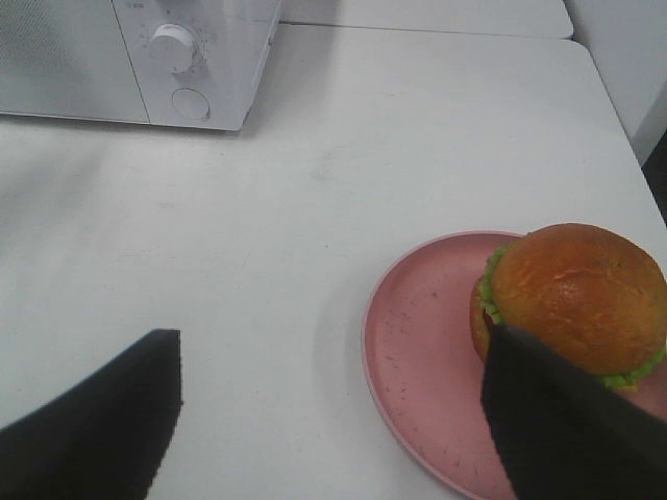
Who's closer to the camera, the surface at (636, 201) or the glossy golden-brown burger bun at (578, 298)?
glossy golden-brown burger bun at (578, 298)
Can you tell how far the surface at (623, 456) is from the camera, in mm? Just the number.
70
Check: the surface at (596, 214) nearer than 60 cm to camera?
yes
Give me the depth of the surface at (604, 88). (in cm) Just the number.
61.2
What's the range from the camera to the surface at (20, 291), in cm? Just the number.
41.7
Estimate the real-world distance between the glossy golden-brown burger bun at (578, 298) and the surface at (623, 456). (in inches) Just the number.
9.7
